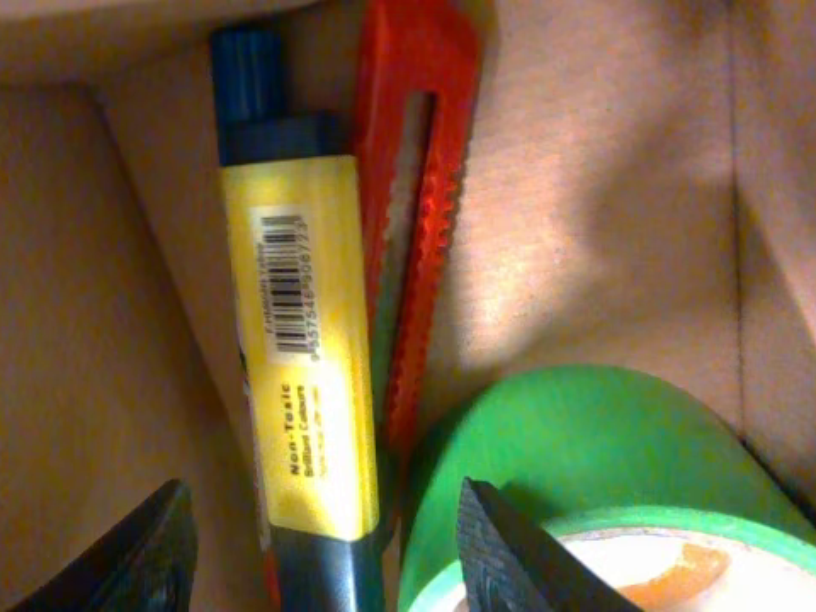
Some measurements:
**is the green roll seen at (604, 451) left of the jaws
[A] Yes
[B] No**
[B] No

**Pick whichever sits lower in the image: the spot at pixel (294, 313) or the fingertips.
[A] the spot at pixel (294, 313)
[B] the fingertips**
[B] the fingertips

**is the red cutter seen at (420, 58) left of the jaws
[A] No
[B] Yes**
[A] No

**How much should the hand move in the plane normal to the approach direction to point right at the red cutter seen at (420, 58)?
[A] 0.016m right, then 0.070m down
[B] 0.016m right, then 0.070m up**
[B] 0.016m right, then 0.070m up

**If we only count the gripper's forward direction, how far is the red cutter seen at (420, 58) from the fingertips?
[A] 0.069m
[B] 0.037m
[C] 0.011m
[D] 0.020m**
[B] 0.037m

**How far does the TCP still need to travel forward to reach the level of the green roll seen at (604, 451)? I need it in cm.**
1.2cm

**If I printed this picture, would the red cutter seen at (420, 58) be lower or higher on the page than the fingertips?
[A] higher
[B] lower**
[A] higher

